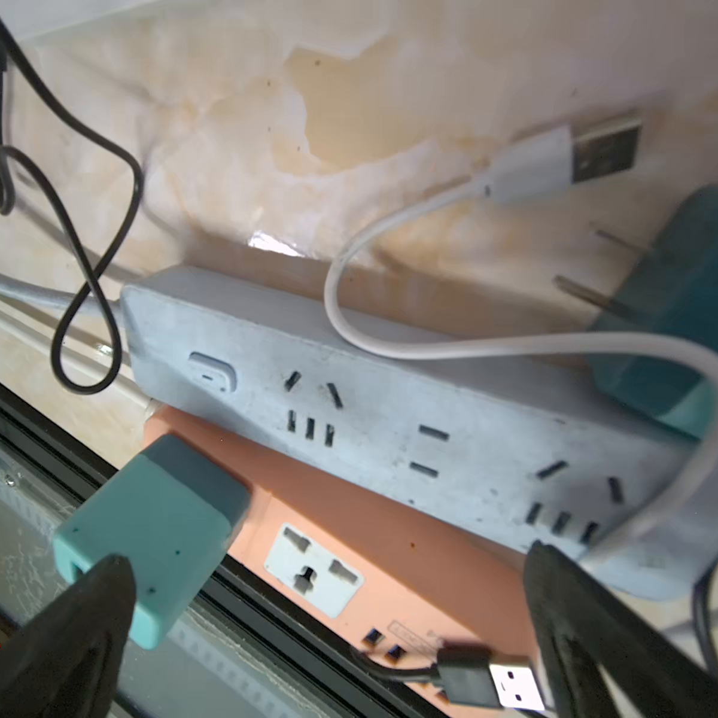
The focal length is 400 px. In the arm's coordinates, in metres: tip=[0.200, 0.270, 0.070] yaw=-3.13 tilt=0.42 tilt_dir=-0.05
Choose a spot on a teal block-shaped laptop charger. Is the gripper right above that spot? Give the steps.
Teal block-shaped laptop charger: pixel (163, 517)
Spot straight below the gripper: (377, 478)
Gap right in the image ≈ -0.060 m
Gap up in the image ≈ -0.012 m
Image right, in the arm's axes = (cos(yaw), sin(yaw)) = (cos(-3.13), sin(-3.13)) = (-1.000, -0.012)
Image up, in the arm's axes = (-sin(yaw), cos(yaw)) = (0.012, -1.000)
Move = gap right × image right + gap up × image up = -0.060 × (-1.000, -0.012) + (-0.012) × (0.012, -1.000) = (0.060, 0.013) m
Target = tip + move = (0.200, 0.270) + (0.060, 0.013) = (0.260, 0.283) m
Distance to move = √(0.060² + 0.013²) = 0.061 m
Lined up (within 0.02 m)? 0.061 ≥ 0.02, so no
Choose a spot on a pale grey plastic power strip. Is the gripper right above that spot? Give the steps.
Pale grey plastic power strip: pixel (493, 442)
Spot straight below the gripper: (377, 478)
Gap right in the image ≈ 0.030 m
Gap up in the image ≈ 0.023 m
Image right, in the arm's axes = (cos(yaw), sin(yaw)) = (cos(-3.13), sin(-3.13)) = (-1.000, -0.012)
Image up, in the arm's axes = (-sin(yaw), cos(yaw)) = (0.012, -1.000)
Move = gap right × image right + gap up × image up = 0.030 × (-1.000, -0.012) + 0.023 × (0.012, -1.000) = (-0.030, -0.023) m
Target = tip + move = (0.200, 0.270) + (-0.030, -0.023) = (0.170, 0.247) m
Distance to move = √((-0.030)² + (-0.023)²) = 0.038 m
Lined up (within 0.02 m)? 0.038 ≥ 0.02, so no
